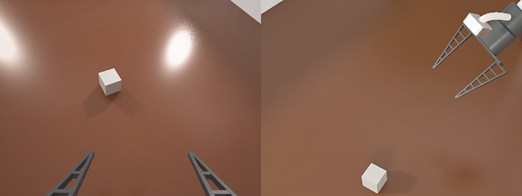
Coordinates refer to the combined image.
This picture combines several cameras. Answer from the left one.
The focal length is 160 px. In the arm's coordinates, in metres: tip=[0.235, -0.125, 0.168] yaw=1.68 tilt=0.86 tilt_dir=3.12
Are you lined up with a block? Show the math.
Block: at (110, 81)
Going straight down, the gripper lands at: (126, 176)
Gap right in the picture ≈ -0.051 m
Gap up in the picture ≈ 0.203 m
Picture right, in the arm's axes = (cos(yaw), sin(yaw)) = (cos(1.68), sin(1.68)) = (-0.109, 0.994)
Picture up, in the arm's axes = (-sin(yaw), cos(yaw)) = (-0.994, -0.109)
Move = gap right × picture right + gap up × picture up = -0.051 × (-0.109, 0.994) + 0.203 × (-0.994, -0.109) = (-0.196, -0.073) m
Goal = tip + move = (0.235, -0.125) + (-0.196, -0.073) = (0.039, -0.198) m
Distance to move = √((-0.196)² + (-0.073)²) = 0.209 m
Lined up (within 0.02 m)? 0.209 ≥ 0.02, so no
